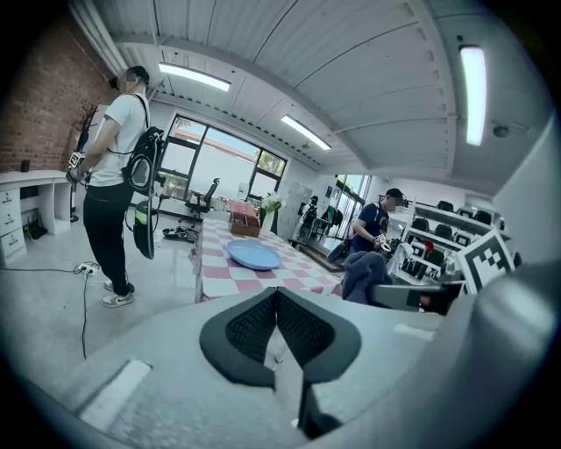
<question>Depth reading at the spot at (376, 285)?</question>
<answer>approx. 15 cm</answer>
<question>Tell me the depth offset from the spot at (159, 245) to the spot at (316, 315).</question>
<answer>approx. -150 cm</answer>
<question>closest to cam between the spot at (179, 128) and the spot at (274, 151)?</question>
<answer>the spot at (179, 128)</answer>
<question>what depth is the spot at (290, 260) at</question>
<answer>approx. 70 cm</answer>
